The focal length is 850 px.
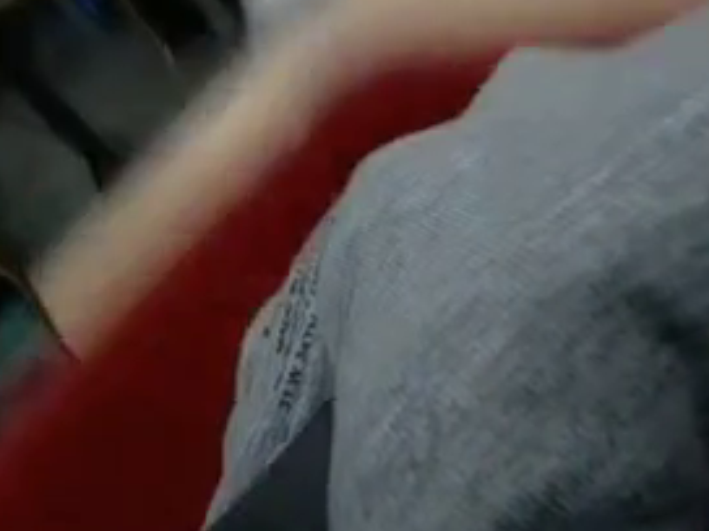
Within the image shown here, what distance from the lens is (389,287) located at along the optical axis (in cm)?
7.1

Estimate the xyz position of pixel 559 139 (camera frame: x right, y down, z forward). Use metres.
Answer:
(0.017, -0.011, 0.073)

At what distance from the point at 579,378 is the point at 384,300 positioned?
18 millimetres

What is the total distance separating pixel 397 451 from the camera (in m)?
0.062

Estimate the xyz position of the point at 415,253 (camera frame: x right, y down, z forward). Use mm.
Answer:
(5, -1, 71)

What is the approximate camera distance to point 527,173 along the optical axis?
71 millimetres

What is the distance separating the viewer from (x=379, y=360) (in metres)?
0.068

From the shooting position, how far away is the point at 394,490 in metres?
0.061

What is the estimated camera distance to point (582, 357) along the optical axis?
0.061 metres

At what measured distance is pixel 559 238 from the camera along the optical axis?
6.5 cm

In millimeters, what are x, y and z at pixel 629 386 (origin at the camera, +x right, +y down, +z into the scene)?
(20, 9, 61)

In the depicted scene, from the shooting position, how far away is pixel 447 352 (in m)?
0.064

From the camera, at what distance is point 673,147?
0.069 metres
